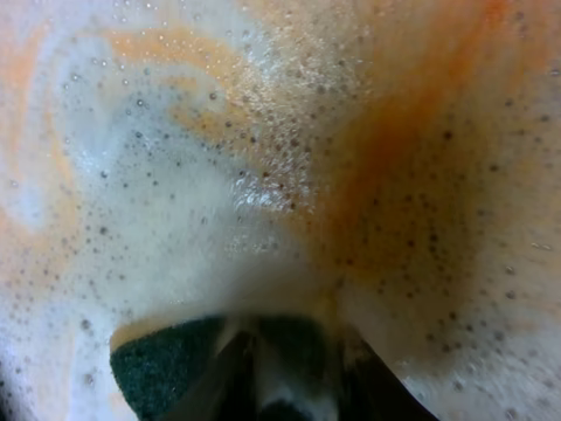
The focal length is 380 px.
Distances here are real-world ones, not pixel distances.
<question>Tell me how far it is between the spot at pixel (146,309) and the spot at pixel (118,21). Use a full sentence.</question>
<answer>The straight-line distance between the spot at pixel (146,309) and the spot at pixel (118,21) is 66 millimeters.</answer>
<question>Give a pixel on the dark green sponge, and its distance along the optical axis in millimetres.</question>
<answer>(159,365), 95 millimeters</answer>
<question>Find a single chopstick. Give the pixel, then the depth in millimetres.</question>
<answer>I can't spot any single chopstick.</answer>
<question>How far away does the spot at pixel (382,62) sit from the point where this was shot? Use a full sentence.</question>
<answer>From the lens, the spot at pixel (382,62) is about 76 millimeters away.</answer>
